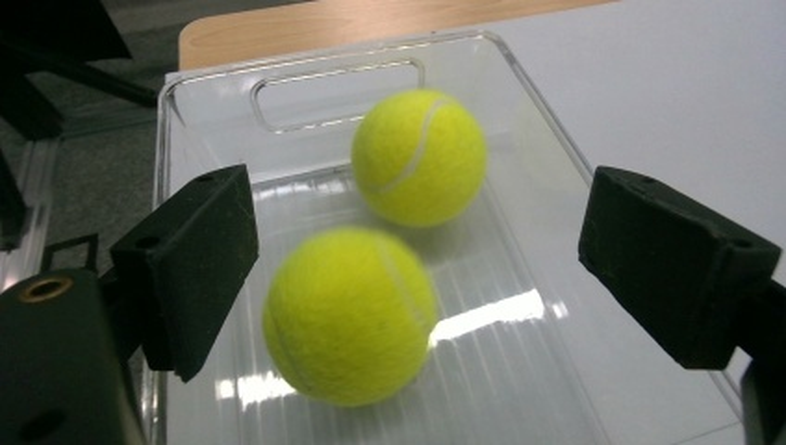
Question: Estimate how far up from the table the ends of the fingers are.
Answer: 10.2 cm.

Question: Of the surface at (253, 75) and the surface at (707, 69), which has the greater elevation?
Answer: The surface at (253, 75).

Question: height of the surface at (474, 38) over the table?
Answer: 7.4 cm.

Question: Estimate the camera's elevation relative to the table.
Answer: 19.1 cm.

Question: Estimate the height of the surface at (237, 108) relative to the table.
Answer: 4.9 cm.

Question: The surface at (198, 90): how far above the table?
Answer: 6.7 cm.

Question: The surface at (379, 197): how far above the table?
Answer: 3.9 cm.

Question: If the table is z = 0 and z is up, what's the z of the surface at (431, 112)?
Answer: 6.5 cm.

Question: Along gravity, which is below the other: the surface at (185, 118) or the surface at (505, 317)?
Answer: The surface at (505, 317).

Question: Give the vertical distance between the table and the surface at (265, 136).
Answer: 2.1 cm.

